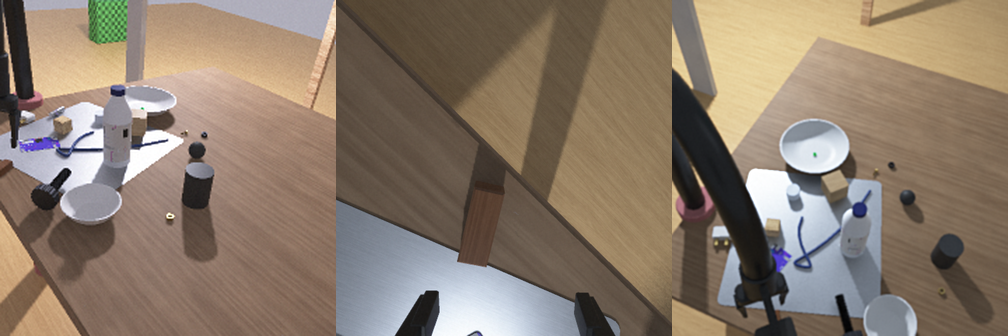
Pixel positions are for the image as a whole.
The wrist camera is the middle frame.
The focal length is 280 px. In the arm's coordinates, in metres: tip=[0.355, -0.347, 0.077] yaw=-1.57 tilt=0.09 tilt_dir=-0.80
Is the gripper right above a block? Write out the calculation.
Block: pixel (481, 224)
Where the gripper would land: (503, 249)
Offset right in the image ≈ -0.014 m
Offset up in the image ≈ 0.025 m
Image right, in the arm's axes = (cos(yaw), sin(yaw)) = (cos(-1.57), sin(-1.57)) = (0.001, -1.000)
Image up, in the arm's axes = (-sin(yaw), cos(yaw)) = (1.000, 0.001)
Move = offset right · image right + offset up · image up = -0.014 · (0.001, -1.000) + 0.025 · (1.000, 0.001) = (0.025, 0.014) m
New position = tip + move = (0.355, -0.347) + (0.025, 0.014) = (0.380, -0.333) m
Length of the move = √(0.025² + 0.014²) = 0.029 m
Lined up (within 0.02 m)? 0.029 ≥ 0.02, so no
